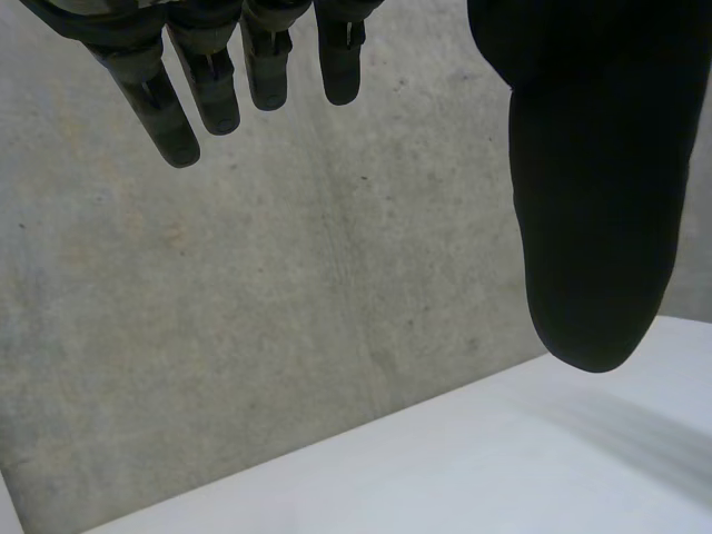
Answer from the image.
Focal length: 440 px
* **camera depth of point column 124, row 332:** 67 cm
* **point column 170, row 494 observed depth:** 70 cm
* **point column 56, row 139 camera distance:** 63 cm
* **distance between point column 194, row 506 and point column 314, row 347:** 30 cm
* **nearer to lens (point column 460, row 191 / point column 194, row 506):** point column 194, row 506
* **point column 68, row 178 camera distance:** 64 cm
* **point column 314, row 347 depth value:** 76 cm
